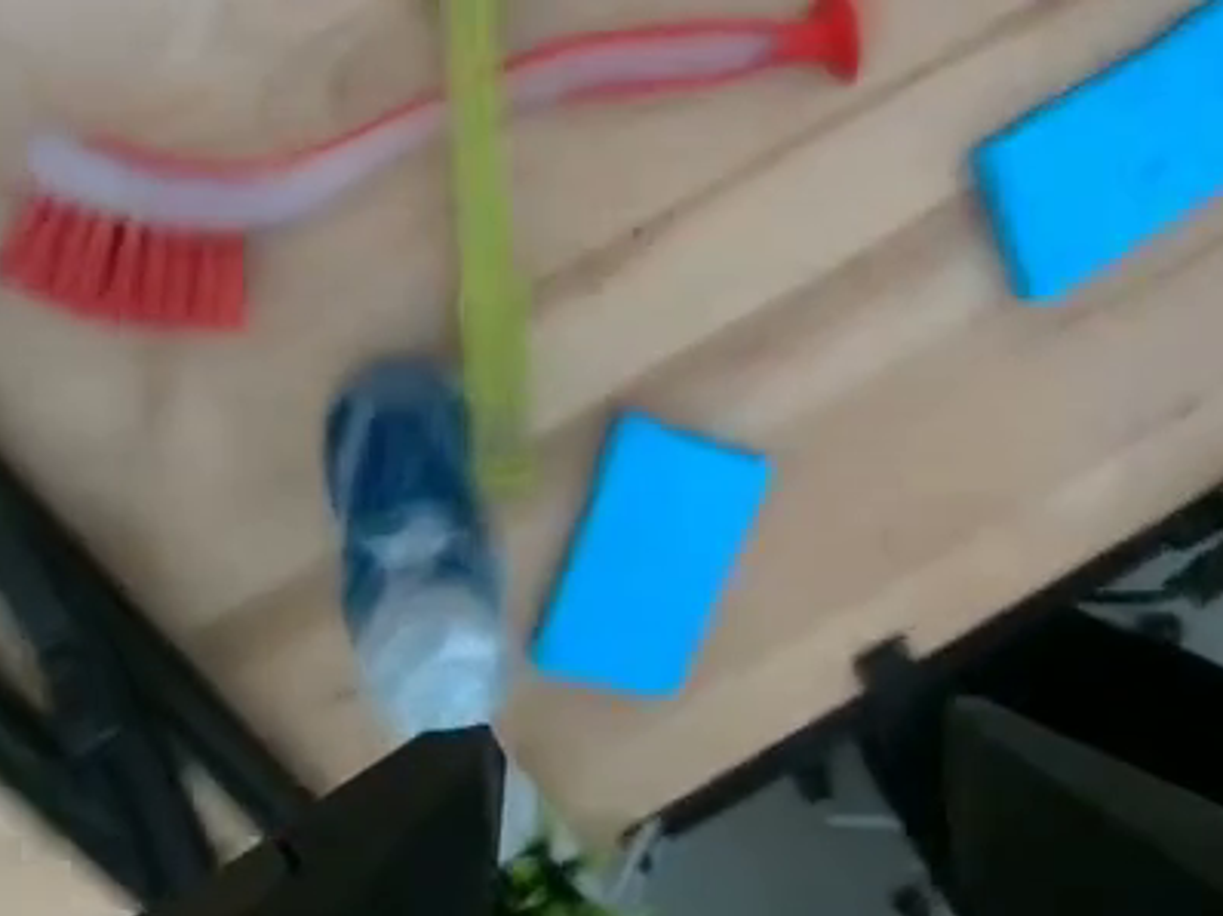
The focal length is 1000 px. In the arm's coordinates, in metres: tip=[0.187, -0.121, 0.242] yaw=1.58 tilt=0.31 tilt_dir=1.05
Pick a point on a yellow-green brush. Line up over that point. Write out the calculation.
Yellow-green brush: pixel (480, 262)
Going straight down, the gripper lands at: (449, 265)
Gap right in the picture ~ 0.009 m
Gap up in the picture ~ 0.003 m
Picture right, in the arm's axes = (cos(yaw), sin(yaw)) = (cos(1.58), sin(1.58)) = (-0.009, 1.000)
Picture up, in the arm's axes = (-sin(yaw), cos(yaw)) = (-1.000, -0.009)
Move = gap right * picture right + gap up * picture up = 0.009 * (-0.009, 1.000) + 0.003 * (-1.000, -0.009) = (-0.003, 0.009) m
New position = tip + move = (0.187, -0.121) + (-0.003, 0.009) = (0.184, -0.112) m
Length of the move = sqrt((-0.003)**2 + 0.009**2) = 0.009 m
Lined up to begin with (within 0.02 m)? 0.009 < 0.02, so yes
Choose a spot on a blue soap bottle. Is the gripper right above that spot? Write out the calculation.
Blue soap bottle: pixel (410, 551)
Going straight down, the gripper lands at: (449, 265)
Gap right in the picture ~ -0.026 m
Gap up in the picture ~ -0.037 m
Picture right, in the arm's axes = (cos(yaw), sin(yaw)) = (cos(1.58), sin(1.58)) = (-0.009, 1.000)
Picture up, in the arm's axes = (-sin(yaw), cos(yaw)) = (-1.000, -0.009)
Move = gap right * picture right + gap up * picture up = -0.026 * (-0.009, 1.000) + (-0.037) * (-1.000, -0.009) = (0.037, -0.026) m
New position = tip + move = (0.187, -0.121) + (0.037, -0.026) = (0.224, -0.147) m
Length of the move = sqrt(0.037**2 + (-0.026)**2) = 0.045 m
Lined up (within 0.02 m)? 0.045 >= 0.02, so no
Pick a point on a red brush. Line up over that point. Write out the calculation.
Red brush: pixel (244, 210)
Going straight down, the gripper lands at: (449, 265)
Gap right in the picture ~ -0.058 m
Gap up in the picture ~ 0.024 m
Picture right, in the arm's axes = (cos(yaw), sin(yaw)) = (cos(1.58), sin(1.58)) = (-0.009, 1.000)
Picture up, in the arm's axes = (-sin(yaw), cos(yaw)) = (-1.000, -0.009)
Move = gap right * picture right + gap up * picture up = -0.058 * (-0.009, 1.000) + 0.024 * (-1.000, -0.009) = (-0.023, -0.058) m
New position = tip + move = (0.187, -0.121) + (-0.023, -0.058) = (0.164, -0.179) m
Length of the move = sqrt((-0.023)**2 + (-0.058)**2) = 0.062 m
Lined up to begin with (within 0.02 m)? 0.062 >= 0.02, so no
